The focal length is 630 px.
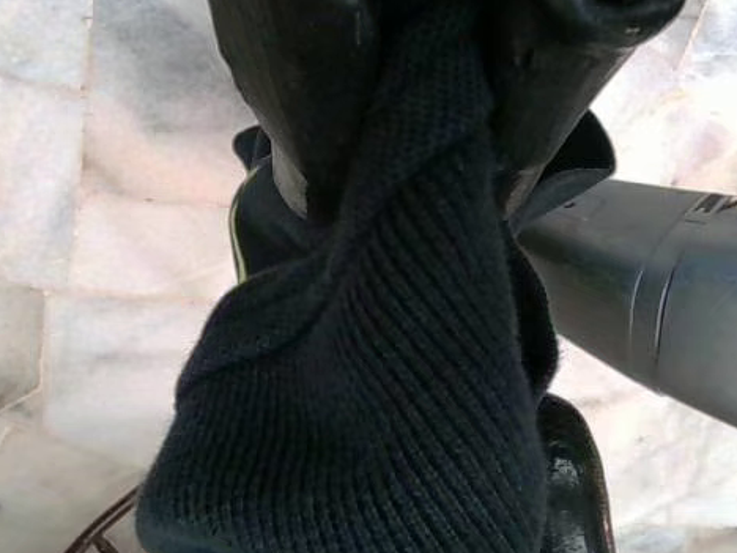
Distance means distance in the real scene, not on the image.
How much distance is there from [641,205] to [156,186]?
2.030 ft

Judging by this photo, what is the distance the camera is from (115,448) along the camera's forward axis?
92.8 cm

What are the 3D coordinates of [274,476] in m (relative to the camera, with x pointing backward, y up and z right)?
(-0.061, -0.020, -0.009)

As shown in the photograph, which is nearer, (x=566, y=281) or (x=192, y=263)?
(x=566, y=281)

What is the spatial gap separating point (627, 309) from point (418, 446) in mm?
226

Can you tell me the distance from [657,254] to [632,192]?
0.164ft

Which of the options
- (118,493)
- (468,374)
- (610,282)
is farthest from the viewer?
(118,493)

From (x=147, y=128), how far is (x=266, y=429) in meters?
0.733

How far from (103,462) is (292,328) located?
0.992m

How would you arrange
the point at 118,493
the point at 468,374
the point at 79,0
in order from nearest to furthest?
1. the point at 468,374
2. the point at 79,0
3. the point at 118,493

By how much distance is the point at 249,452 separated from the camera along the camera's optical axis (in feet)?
0.208

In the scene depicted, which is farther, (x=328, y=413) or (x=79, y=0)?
(x=79, y=0)

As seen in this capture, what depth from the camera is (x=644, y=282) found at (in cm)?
25.2

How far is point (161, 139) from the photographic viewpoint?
73.6 centimetres

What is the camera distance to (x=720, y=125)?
2.755ft

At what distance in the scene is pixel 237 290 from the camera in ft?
0.261

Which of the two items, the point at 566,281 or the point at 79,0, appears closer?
the point at 566,281

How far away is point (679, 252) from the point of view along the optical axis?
247mm

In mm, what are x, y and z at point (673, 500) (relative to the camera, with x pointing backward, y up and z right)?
(-1114, -397, 539)

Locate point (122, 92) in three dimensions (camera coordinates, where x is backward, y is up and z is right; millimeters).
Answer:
(-703, 210, -282)

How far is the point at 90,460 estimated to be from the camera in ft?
3.055

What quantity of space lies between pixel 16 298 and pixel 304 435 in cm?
85.7

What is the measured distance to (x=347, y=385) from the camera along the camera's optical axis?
6.1 centimetres
